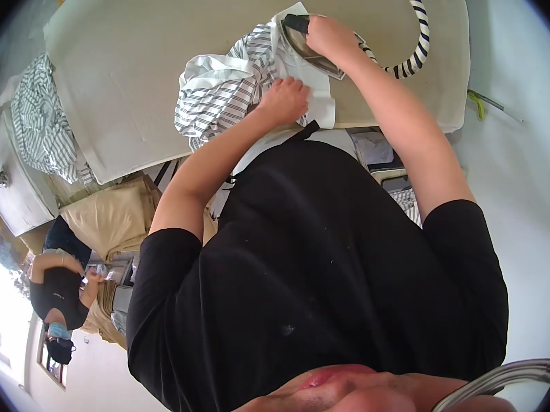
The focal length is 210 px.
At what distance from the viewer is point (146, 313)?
18.0 centimetres

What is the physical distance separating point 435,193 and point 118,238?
105.2cm

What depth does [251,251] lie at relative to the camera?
0.685 feet

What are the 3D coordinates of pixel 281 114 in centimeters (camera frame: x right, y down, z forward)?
(1.3, -19.8, 42.8)

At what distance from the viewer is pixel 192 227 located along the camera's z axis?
306 mm

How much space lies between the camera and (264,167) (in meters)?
0.35

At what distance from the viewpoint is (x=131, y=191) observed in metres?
0.72

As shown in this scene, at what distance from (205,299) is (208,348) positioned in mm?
48

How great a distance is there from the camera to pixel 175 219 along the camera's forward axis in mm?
299

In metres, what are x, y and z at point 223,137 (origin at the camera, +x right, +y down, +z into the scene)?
(-0.097, -0.130, 0.382)

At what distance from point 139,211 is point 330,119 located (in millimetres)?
770

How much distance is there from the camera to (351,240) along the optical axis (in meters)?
0.19

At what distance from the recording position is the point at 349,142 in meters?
0.56

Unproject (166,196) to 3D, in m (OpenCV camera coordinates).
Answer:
(-0.185, -0.017, 0.330)

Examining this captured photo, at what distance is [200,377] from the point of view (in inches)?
5.35
